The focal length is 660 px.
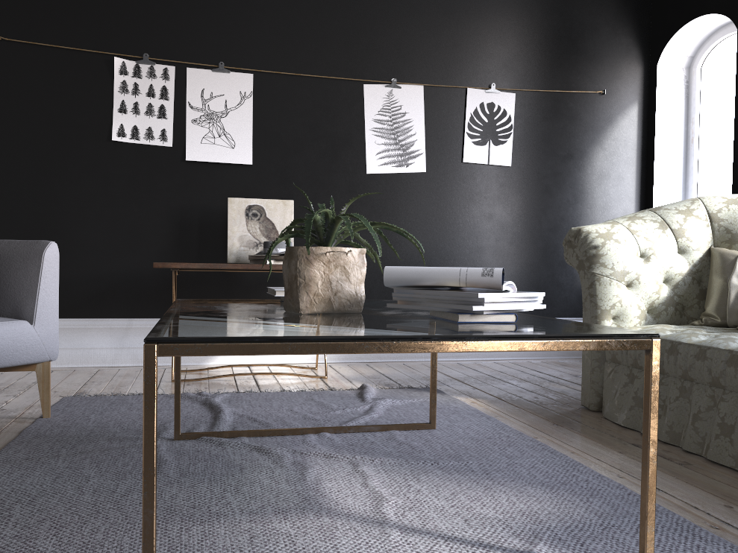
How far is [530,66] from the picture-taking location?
5.24 meters

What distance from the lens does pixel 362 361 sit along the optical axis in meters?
4.90

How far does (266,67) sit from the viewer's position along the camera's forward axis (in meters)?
4.73

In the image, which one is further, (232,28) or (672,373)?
(232,28)

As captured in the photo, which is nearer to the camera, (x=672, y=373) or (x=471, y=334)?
(x=471, y=334)

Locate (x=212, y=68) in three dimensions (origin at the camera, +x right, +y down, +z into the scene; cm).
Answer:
(-110, -146, 464)

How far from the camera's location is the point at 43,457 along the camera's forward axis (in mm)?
2338

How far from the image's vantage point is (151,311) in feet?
15.0

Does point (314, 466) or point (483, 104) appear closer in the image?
point (314, 466)

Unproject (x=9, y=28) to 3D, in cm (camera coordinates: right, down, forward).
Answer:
(-235, -162, 433)

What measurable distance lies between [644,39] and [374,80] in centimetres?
235

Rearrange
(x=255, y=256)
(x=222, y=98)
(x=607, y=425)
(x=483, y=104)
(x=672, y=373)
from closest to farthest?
1. (x=672, y=373)
2. (x=607, y=425)
3. (x=255, y=256)
4. (x=222, y=98)
5. (x=483, y=104)

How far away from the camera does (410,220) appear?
5.02 metres

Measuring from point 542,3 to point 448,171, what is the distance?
1553 mm

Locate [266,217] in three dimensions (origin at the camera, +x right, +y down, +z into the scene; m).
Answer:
(-0.69, -0.40, 4.46)

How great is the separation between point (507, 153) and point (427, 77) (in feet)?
2.81

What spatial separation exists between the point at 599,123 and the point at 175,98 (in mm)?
3302

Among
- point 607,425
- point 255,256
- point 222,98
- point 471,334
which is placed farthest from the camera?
point 222,98

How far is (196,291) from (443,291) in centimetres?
325

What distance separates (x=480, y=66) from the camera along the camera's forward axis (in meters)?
5.13

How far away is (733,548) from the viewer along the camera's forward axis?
1.67 metres

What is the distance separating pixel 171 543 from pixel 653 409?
3.91 ft

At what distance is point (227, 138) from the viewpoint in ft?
15.3
